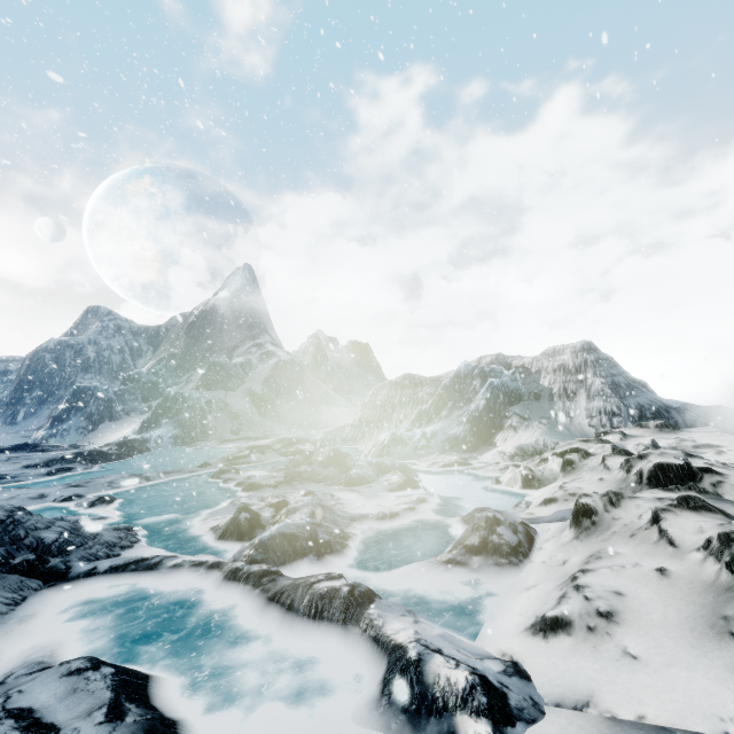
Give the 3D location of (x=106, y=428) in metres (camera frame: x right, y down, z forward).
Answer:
(-30.48, 7.17, 42.88)

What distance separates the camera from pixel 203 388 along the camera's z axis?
1848 inches

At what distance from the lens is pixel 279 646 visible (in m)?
4.31

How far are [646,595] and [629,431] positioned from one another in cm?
1324

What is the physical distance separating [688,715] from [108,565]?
7888mm

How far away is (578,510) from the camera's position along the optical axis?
607cm

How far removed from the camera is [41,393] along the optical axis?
7600 centimetres

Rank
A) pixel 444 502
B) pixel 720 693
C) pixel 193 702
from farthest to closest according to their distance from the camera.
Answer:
pixel 444 502 → pixel 193 702 → pixel 720 693

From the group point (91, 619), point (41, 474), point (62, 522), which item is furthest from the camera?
point (41, 474)

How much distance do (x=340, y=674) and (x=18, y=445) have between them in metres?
40.5

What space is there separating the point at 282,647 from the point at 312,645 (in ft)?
1.15

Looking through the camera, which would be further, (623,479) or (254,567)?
(623,479)

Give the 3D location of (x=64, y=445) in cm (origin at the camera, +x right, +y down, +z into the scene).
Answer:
(-2887, 751, 3506)

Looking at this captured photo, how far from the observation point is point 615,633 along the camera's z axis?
11.2 ft

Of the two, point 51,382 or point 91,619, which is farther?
point 51,382

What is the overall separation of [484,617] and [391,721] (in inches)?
85.4

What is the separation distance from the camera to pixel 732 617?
3.09 metres

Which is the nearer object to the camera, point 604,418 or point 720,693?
point 720,693

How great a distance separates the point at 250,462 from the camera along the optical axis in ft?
64.5

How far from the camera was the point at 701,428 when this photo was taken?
15.3 meters

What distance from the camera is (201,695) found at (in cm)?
378

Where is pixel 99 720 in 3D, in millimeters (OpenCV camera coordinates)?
(-2074, 2740, 2842)

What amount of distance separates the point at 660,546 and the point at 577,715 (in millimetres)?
2496
